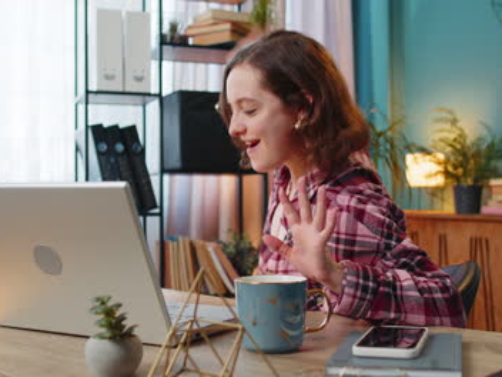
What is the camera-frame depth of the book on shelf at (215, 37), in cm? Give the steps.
Opposite edges: (190, 41), (240, 35)
Real size across the line of sight ≈ 21.8 cm
Apparent size = √((240 - 190)² + (41 - 35)²) = 50 px
Focal length ≈ 700 px
Depth = focal length × real size / apparent size = 700 × 21.8 / 50 = 305.2 cm
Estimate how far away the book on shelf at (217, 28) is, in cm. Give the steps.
Opposite edges: (185, 29), (249, 28)
Real size across the line of sight ≈ 27.9 cm
Apparent size = √((249 - 185)² + (29 - 28)²) = 64 px
Depth = focal length × real size / apparent size = 700 × 27.9 / 64 = 305.2 cm
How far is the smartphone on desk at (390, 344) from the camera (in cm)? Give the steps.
Opposite edges: (355, 342), (425, 344)
Real size across the line of sight ≈ 7.9 cm
Apparent size = √((425 - 355)² + (344 - 342)²) = 70 px
Depth = focal length × real size / apparent size = 700 × 7.9 / 70 = 79.0 cm
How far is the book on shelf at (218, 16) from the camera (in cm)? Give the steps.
Opposite edges: (194, 17), (250, 17)
Real size across the line of sight ≈ 24.1 cm
Apparent size = 250 - 194 = 56 px
Depth = focal length × real size / apparent size = 700 × 24.1 / 56 = 301.2 cm
